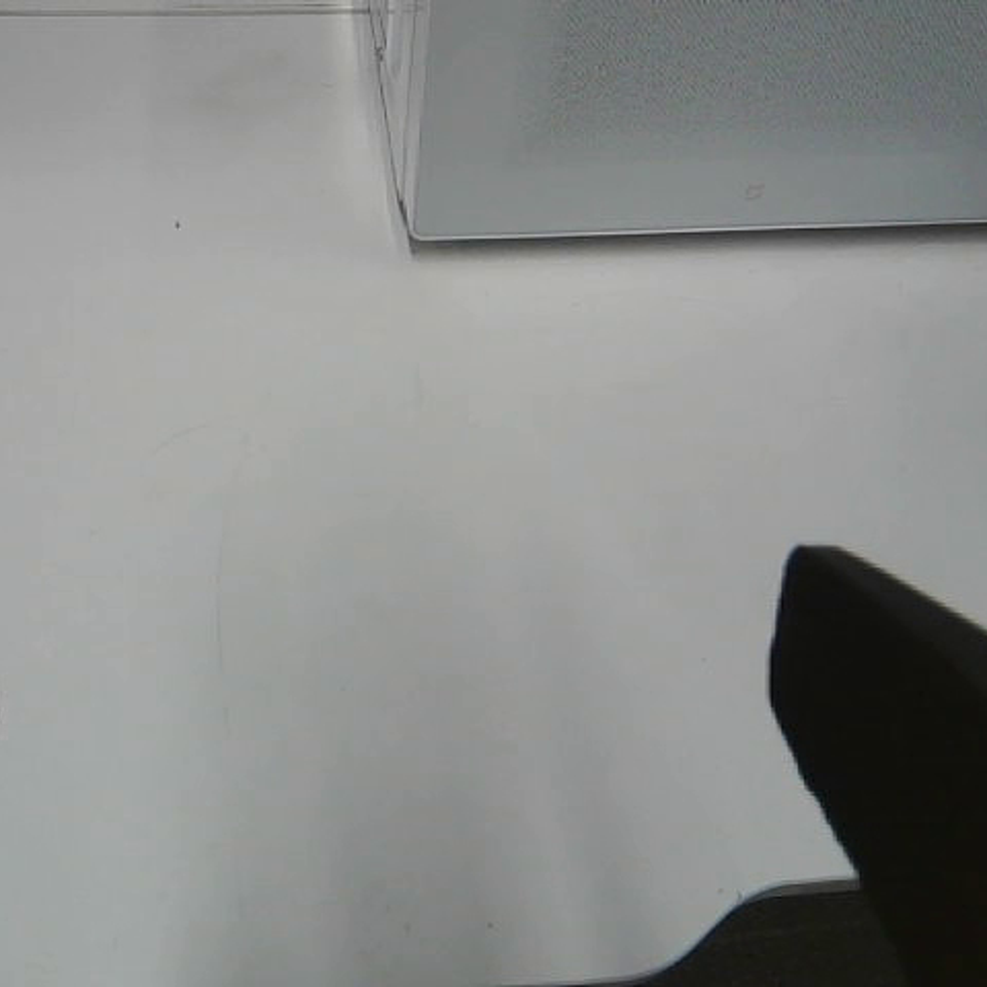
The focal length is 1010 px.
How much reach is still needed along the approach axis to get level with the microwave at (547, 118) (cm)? 42.5 cm
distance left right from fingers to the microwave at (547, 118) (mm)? Right by 87 mm
